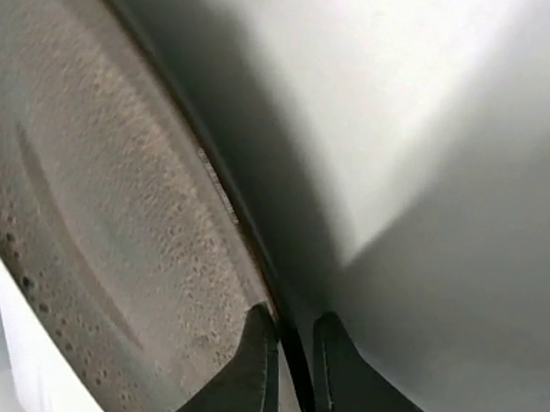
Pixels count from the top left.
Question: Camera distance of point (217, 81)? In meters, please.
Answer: approx. 0.138 m

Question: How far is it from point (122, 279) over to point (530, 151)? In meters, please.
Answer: approx. 0.174 m

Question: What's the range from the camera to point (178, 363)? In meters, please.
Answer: approx. 0.216 m

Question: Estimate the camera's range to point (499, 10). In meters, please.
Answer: approx. 0.080 m

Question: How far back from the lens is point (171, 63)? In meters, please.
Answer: approx. 0.149 m

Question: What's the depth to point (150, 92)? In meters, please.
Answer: approx. 0.135 m

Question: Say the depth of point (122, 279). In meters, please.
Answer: approx. 0.222 m

